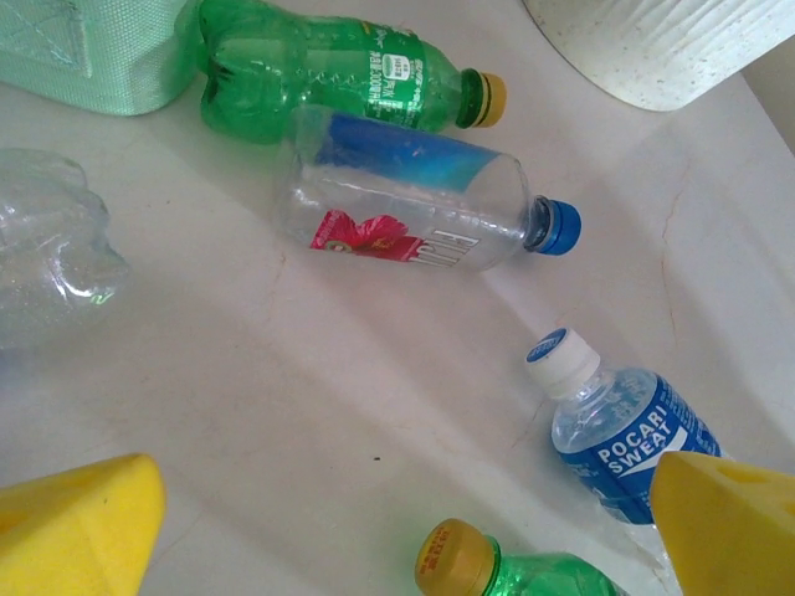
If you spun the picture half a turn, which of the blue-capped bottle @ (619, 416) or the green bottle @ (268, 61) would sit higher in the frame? the blue-capped bottle
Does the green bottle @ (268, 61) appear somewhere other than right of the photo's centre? yes
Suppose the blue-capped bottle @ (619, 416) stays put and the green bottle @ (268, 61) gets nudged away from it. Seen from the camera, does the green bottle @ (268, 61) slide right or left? left
